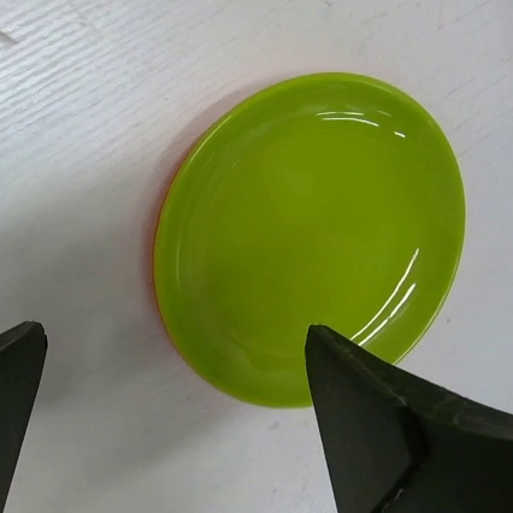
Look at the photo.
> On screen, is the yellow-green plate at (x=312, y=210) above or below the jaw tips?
above
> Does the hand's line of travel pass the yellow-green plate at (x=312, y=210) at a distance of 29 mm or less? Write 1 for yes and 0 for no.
0
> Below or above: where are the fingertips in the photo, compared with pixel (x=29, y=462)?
above
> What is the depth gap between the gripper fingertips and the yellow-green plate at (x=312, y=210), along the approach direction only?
81 mm
